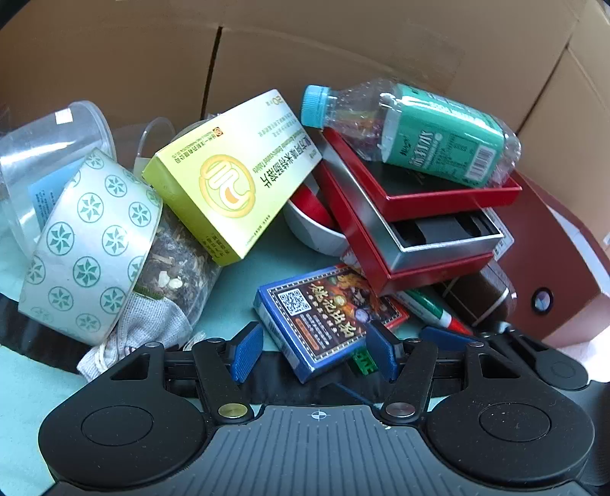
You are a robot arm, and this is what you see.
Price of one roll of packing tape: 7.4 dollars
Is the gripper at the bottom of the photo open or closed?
The gripper is open, with its two fingers apart.
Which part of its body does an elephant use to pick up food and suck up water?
An elephant uses its trunk.
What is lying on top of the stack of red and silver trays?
A clear plastic bottle
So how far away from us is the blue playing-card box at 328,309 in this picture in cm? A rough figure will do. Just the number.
17
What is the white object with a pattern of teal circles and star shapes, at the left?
A roll of patterned paper or tape
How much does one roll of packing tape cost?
7.4 dollars
